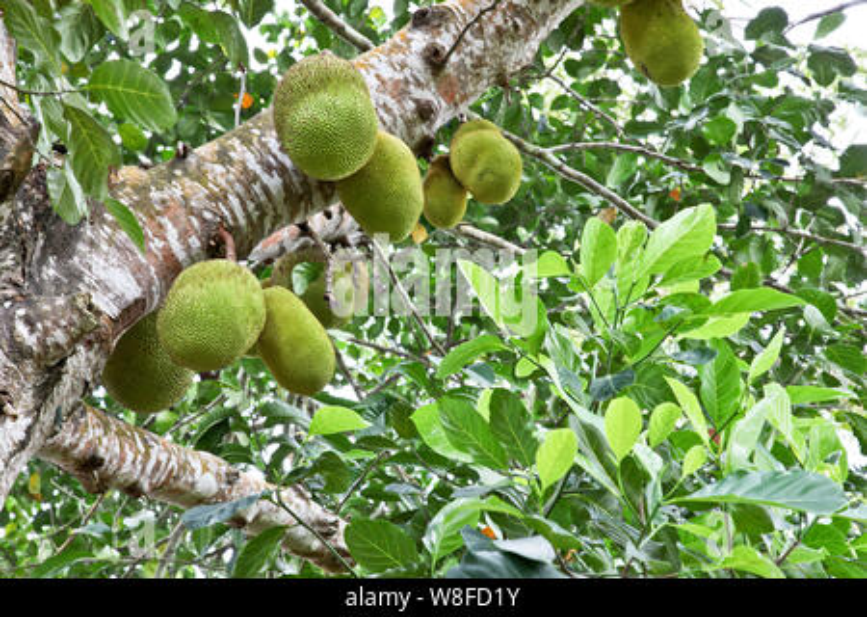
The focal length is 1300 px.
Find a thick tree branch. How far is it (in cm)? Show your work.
Location: (185, 479)
Opposite edges: (58, 432), (347, 552)
Apparent size = √((347 - 58)² + (552 - 432)²) = 313 px
Actual size ≈ 70.4 cm
Depth = focal length × actual size / apparent size = 1300 × 70.4 / 313 = 292.4 cm
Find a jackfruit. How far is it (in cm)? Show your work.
Location: (326, 116)
Opposite edges: (311, 56), (340, 178)
Apparent size = √((340 - 311)² + (178 - 56)²) = 125 px
Actual size ≈ 26.3 cm
Depth = focal length × actual size / apparent size = 1300 × 26.3 / 125 = 273.5 cm
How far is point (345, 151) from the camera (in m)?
2.721
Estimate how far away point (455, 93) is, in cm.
296.3
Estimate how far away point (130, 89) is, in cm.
214.2
